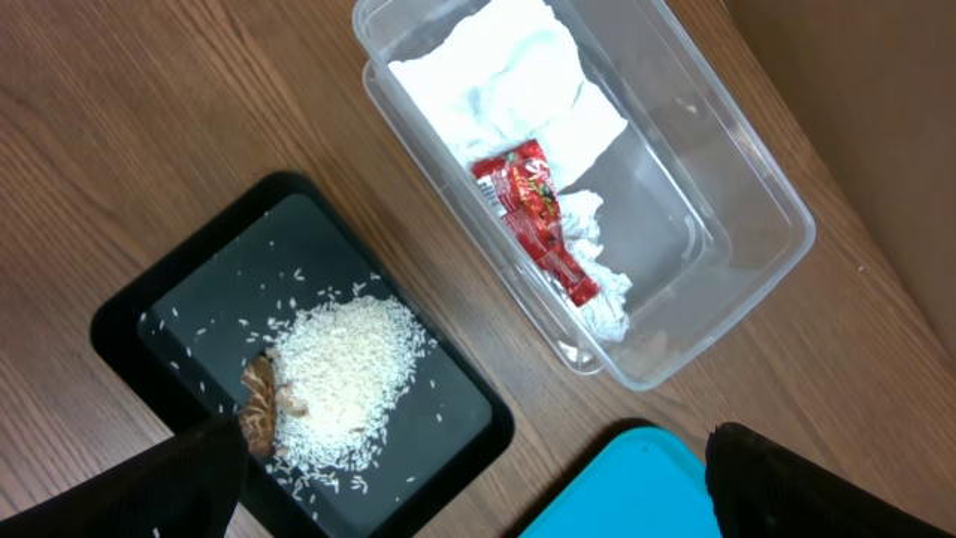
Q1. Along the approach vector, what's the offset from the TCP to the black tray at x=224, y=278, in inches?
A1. 10.4 inches or so.

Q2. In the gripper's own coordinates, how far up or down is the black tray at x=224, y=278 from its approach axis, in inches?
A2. For the arm to point straight at the black tray at x=224, y=278, its up/down shift in the gripper's own frame is 3.9 inches down.

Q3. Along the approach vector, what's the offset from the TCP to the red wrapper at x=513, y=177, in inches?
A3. 11.8 inches or so.

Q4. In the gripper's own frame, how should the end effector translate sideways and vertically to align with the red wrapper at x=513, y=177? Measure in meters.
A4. Move the gripper 0.025 meters to the right and 0.028 meters down.

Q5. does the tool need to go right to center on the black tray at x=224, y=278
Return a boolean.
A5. false

